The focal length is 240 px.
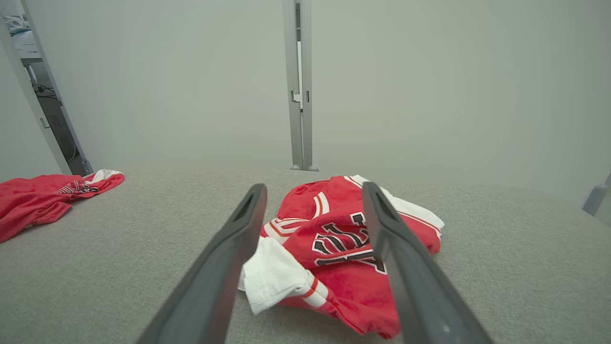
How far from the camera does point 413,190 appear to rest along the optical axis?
0.430m

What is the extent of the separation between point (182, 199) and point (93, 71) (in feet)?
2.883

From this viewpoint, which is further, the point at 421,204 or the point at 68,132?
the point at 68,132

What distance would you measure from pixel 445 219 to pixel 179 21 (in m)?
0.916

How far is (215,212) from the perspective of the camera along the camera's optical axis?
37.0 centimetres

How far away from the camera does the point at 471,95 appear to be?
669 millimetres

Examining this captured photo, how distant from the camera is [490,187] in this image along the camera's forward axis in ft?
1.469

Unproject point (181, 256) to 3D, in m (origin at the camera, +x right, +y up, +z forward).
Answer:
(-0.155, -0.105, 0.292)

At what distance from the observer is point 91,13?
0.781 m

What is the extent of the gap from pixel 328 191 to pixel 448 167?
622 millimetres

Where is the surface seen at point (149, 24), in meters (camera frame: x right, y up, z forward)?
(-0.521, 0.493, 0.762)

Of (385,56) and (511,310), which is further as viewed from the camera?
(385,56)

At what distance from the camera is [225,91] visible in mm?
811

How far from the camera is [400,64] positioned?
67.4 cm

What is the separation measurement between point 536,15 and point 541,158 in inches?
15.92

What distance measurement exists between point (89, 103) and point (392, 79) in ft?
3.857

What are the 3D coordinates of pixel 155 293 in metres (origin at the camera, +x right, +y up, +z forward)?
(-0.162, -0.131, 0.249)

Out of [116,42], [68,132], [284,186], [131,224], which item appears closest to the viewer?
[131,224]

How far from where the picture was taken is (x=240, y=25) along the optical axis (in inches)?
28.13

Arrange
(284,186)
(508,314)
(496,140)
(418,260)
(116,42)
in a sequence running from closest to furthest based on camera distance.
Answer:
(418,260)
(508,314)
(284,186)
(496,140)
(116,42)

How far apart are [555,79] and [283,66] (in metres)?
0.766

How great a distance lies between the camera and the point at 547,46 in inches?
22.94

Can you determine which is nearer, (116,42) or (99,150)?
(116,42)
